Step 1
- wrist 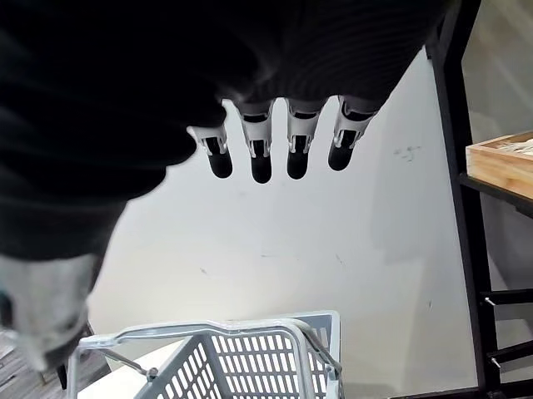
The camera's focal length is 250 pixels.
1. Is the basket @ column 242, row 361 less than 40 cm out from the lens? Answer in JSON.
{"answer": false}
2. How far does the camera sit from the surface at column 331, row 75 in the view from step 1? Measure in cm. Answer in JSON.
{"answer_cm": 7.7}
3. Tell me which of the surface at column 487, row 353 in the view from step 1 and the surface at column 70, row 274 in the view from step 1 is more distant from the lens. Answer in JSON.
{"answer": "surface at column 487, row 353 in the view from step 1"}
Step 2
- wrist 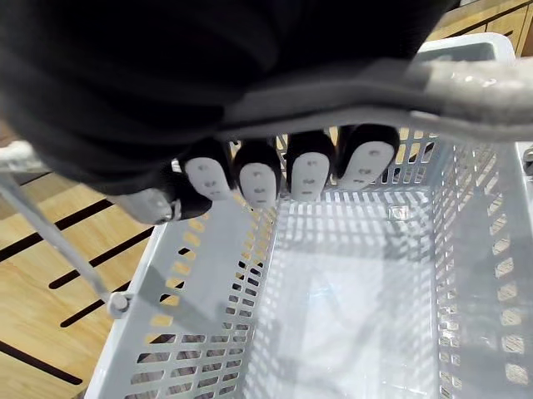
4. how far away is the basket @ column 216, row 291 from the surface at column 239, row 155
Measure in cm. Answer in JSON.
{"answer_cm": 24.5}
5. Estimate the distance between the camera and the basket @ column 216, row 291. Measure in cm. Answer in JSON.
{"answer_cm": 29.6}
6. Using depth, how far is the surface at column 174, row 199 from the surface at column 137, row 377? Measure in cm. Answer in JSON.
{"answer_cm": 18.1}
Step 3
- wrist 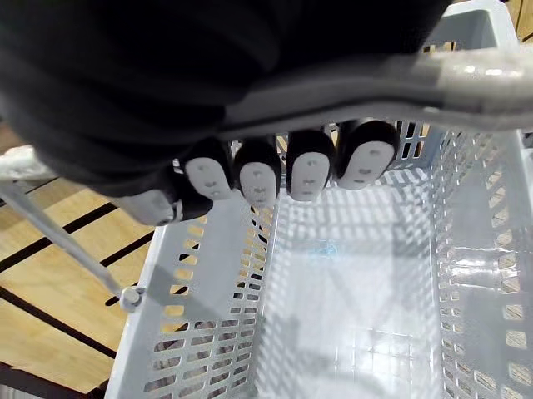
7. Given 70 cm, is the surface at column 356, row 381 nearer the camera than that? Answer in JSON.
{"answer": true}
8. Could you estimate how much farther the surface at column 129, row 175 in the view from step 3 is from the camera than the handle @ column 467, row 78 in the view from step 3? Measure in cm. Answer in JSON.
{"answer_cm": 2.2}
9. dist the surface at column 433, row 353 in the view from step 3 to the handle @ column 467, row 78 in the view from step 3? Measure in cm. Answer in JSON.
{"answer_cm": 34.3}
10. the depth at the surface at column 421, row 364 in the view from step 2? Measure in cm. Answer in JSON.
{"answer_cm": 26.8}
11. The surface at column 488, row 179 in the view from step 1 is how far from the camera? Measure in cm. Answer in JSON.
{"answer_cm": 41.4}
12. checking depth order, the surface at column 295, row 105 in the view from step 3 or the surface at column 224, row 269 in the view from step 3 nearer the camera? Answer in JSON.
{"answer": "surface at column 295, row 105 in the view from step 3"}
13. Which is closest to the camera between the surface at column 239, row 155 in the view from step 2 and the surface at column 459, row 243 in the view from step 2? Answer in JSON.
{"answer": "surface at column 239, row 155 in the view from step 2"}
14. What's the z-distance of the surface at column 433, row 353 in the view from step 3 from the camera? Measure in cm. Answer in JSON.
{"answer_cm": 28.7}
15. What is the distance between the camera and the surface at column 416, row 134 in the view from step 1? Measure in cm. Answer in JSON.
{"answer_cm": 56.7}
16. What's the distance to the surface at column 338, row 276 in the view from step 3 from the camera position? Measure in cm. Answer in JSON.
{"answer_cm": 32.6}
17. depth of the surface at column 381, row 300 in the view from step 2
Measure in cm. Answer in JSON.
{"answer_cm": 30.4}
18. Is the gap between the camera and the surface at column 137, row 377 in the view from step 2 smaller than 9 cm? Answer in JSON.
{"answer": false}
